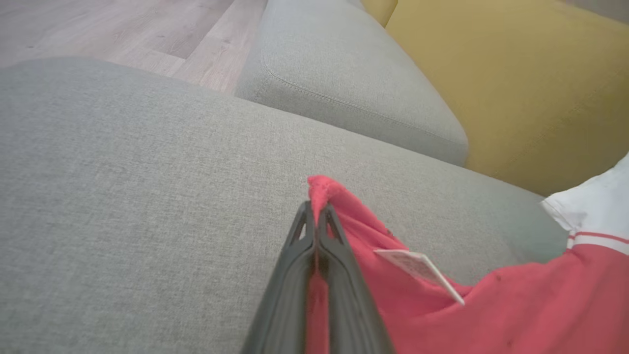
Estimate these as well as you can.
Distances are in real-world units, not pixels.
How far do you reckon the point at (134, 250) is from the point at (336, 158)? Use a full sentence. The vector from the point at (134, 250) to the point at (336, 158) has a length of 189 millimeters.
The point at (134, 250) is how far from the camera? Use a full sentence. The point at (134, 250) has a depth from the camera of 132 millimeters.
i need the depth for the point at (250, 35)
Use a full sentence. The range from the camera to the point at (250, 35) is 1385 millimeters.
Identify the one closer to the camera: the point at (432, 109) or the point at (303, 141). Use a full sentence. Between the point at (303, 141) and the point at (432, 109), the nearer to the camera turns out to be the point at (303, 141).
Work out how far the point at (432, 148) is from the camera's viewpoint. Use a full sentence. Along the camera's viewing axis, the point at (432, 148) is 546 millimeters out.
